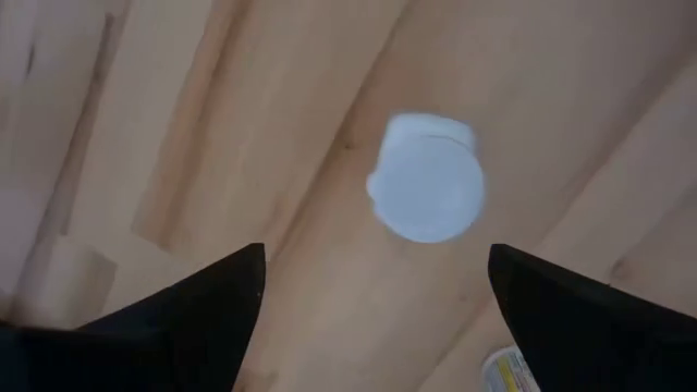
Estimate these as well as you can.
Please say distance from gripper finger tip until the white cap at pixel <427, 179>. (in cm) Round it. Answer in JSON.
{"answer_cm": 3}
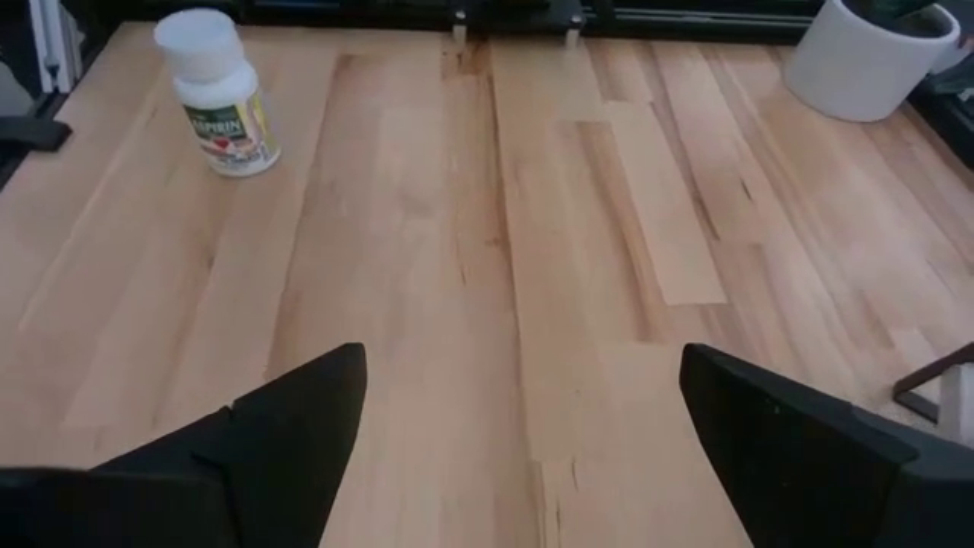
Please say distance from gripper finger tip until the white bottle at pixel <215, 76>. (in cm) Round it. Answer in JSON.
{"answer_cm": 28}
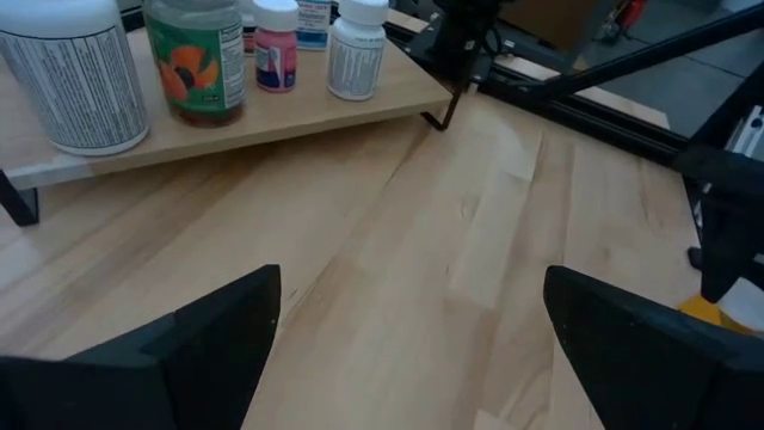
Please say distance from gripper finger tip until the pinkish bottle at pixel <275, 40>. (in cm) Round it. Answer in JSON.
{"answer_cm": 31}
